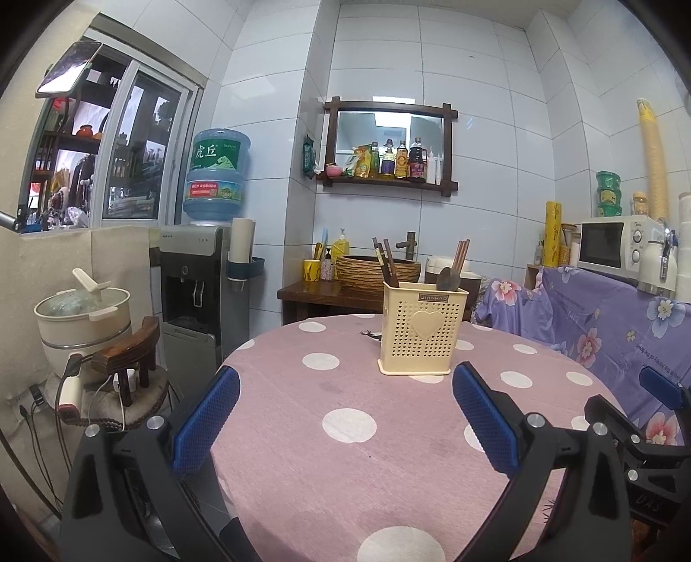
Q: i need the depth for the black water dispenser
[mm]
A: 936 millimeters
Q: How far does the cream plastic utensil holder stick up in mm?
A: 153 millimeters
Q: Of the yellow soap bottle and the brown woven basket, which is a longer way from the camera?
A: the yellow soap bottle
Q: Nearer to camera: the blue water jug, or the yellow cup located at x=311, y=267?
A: the blue water jug
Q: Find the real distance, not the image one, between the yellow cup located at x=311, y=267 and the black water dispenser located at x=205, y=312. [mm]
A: 583 millimeters
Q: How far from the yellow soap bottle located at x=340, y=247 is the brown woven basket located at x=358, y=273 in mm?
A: 386 millimeters
